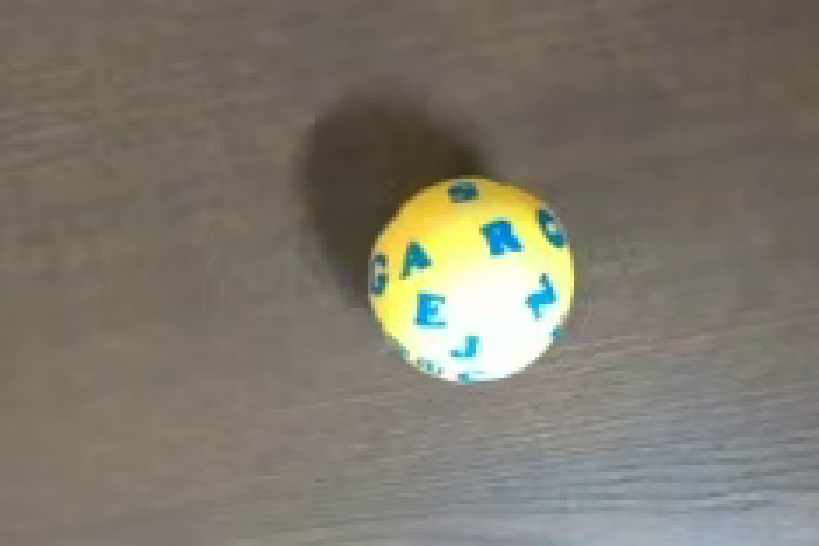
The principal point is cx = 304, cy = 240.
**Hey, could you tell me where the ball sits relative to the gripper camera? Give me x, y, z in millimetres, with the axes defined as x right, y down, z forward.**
(51, 2, 343)

